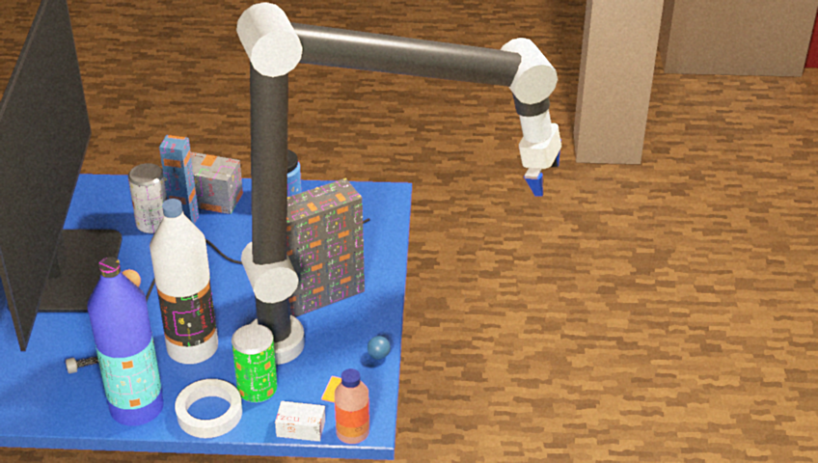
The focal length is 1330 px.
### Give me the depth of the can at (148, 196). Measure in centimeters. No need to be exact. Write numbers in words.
two hundred forty-four centimetres

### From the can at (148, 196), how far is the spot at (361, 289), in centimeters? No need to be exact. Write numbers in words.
forty-four centimetres

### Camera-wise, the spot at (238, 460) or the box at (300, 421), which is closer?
the box at (300, 421)

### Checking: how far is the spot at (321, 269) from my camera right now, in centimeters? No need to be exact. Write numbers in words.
two hundred twenty-nine centimetres

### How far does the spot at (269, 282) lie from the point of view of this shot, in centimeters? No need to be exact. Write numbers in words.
two hundred thirteen centimetres

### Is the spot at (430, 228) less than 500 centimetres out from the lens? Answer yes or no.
yes

